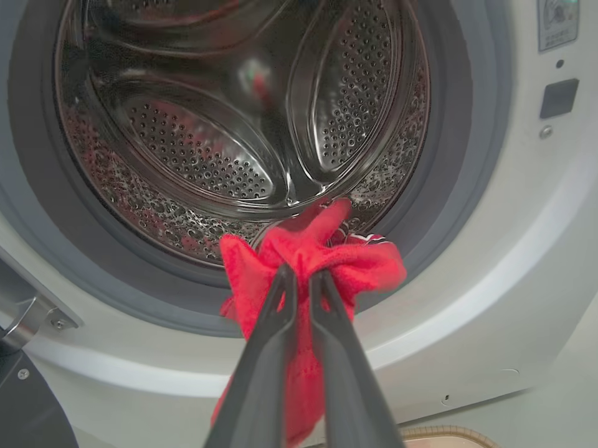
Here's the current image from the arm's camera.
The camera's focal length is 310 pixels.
the point at (337, 37) camera distance (millimetres):
438
farther object (the point at (523, 19) | the point at (378, 54)):
point at (378, 54)
depth at the point at (227, 331) (millimetres):
280
camera-to-point at (493, 60) distance (millimetres):
167
viewer distance to the point at (393, 115) (millimetres):
485
sensor-to-point at (81, 281) distance (millimetres):
220
